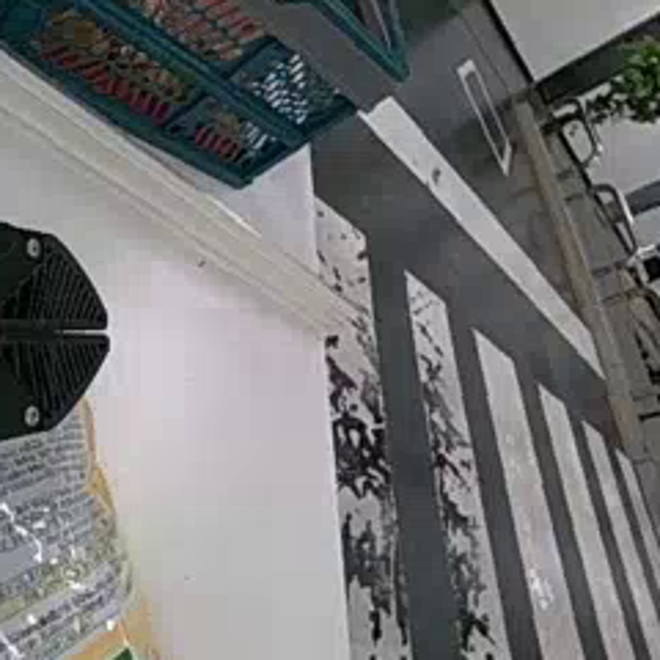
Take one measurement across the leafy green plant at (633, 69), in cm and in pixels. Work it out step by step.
Real size: about 103.3 cm
Edges: (633, 42), (633, 119)
Apparent size = 119 - 42 = 77 px
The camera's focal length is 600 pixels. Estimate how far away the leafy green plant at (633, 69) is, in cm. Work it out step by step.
Depth = focal length * real size / apparent size = 600 * 103.3 / 77 = 804.9 cm
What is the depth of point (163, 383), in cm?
35.1
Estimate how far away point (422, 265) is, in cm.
295.9
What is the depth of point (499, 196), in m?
4.969
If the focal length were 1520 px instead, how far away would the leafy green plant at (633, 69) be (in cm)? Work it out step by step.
Depth = focal length * real size / apparent size = 1520 * 103.3 / 77 = 2039.2 cm
